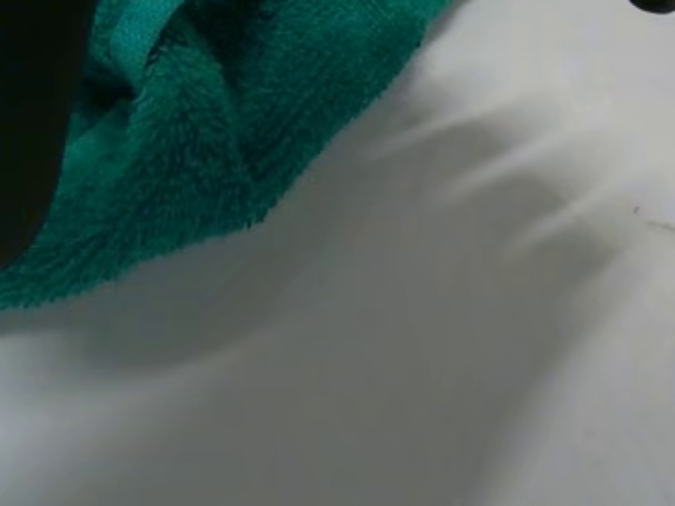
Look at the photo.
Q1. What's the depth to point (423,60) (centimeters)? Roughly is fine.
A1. 24 cm.

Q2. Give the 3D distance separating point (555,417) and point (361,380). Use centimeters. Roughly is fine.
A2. 5 cm.

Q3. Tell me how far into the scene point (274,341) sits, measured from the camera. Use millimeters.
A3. 154 mm.

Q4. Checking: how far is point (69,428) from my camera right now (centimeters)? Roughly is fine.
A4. 13 cm.

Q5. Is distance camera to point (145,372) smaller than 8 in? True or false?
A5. True.

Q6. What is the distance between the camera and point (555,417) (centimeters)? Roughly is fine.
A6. 16 cm.

